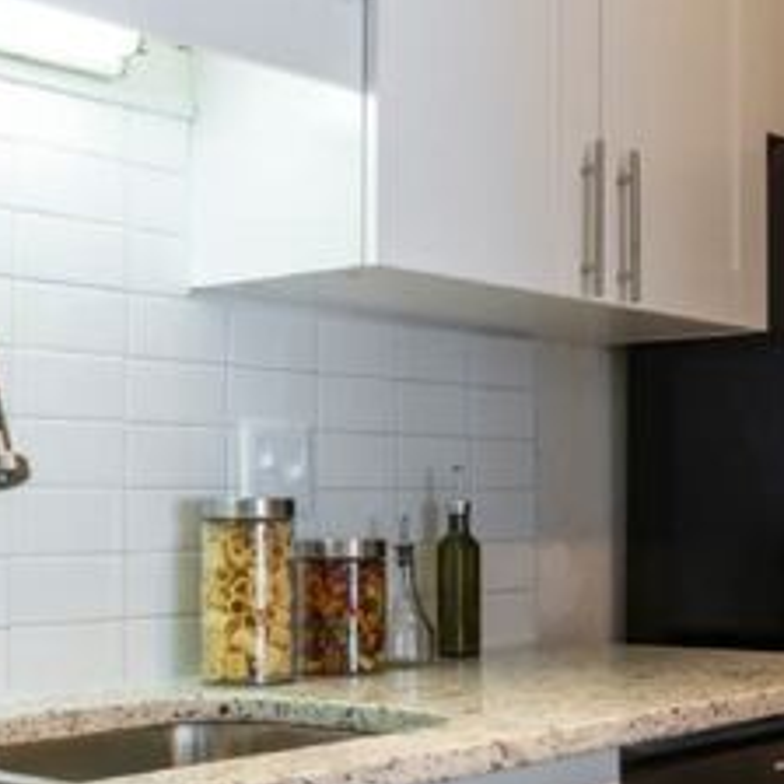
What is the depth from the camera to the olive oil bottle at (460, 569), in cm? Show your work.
Edge pixels: (457, 478), (457, 660)
Actual span parallel to the image plane ≈ 27.1 cm
Span in pixels = 660 − 478 = 182 px
Focal length ≈ 1590 px
Distance from the camera = focal length × actual span ÷ span in pixels = 1590 × 27.1 ÷ 182 = 236.8 cm
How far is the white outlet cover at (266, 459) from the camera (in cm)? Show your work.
Edge pixels: (271, 417), (271, 497)
Actual span parallel to the image plane ≈ 10.8 cm
Span in pixels = 497 − 417 = 80 px
Distance from the camera = focal length × actual span ÷ span in pixels = 1590 × 10.8 ÷ 80 = 214.7 cm
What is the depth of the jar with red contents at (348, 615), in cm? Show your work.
Edge pixels: (342, 539), (342, 676)
Actual span parallel to the image plane ≈ 18.1 cm
Span in pixels = 676 − 539 = 137 px
Distance from the camera = focal length × actual span ÷ span in pixels = 1590 × 18.1 ÷ 137 = 210.1 cm
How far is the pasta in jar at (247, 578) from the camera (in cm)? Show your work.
Edge pixels: (247, 498), (247, 685)
Actual span parallel to the image plane ≈ 23.2 cm
Span in pixels = 685 − 498 = 187 px
Distance from the camera = focal length × actual span ÷ span in pixels = 1590 × 23.2 ÷ 187 = 197.3 cm
